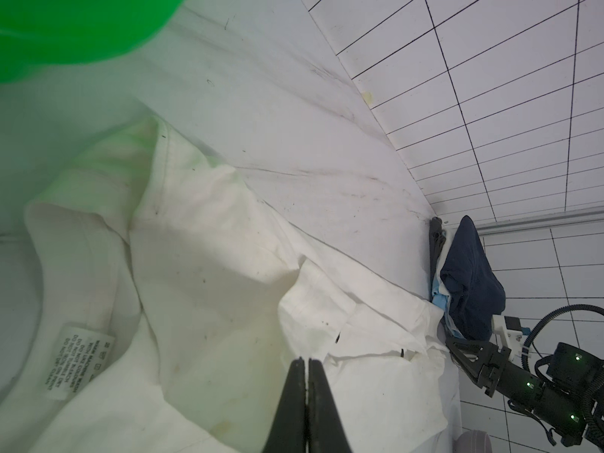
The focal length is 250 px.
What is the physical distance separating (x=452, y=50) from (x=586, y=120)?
0.971 ft

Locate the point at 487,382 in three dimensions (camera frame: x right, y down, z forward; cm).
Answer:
(31.3, 24.6, 42.9)

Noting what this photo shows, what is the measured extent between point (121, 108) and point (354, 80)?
0.428 m

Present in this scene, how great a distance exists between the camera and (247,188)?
21.8 cm

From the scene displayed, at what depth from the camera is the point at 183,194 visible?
170 mm

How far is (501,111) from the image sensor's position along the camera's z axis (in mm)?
486

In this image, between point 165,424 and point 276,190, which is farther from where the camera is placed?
point 276,190

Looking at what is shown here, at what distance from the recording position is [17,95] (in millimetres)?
126

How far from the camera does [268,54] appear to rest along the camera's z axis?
276 millimetres

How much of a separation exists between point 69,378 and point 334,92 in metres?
0.399

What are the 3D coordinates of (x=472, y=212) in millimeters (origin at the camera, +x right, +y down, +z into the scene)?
(510, -39, 768)

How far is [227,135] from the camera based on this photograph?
221 millimetres

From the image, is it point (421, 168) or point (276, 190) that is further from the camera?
point (421, 168)

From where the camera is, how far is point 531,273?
73.1 centimetres

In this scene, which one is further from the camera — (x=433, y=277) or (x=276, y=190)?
(x=433, y=277)

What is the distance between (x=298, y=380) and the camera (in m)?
0.080

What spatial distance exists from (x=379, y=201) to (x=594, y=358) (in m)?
0.391
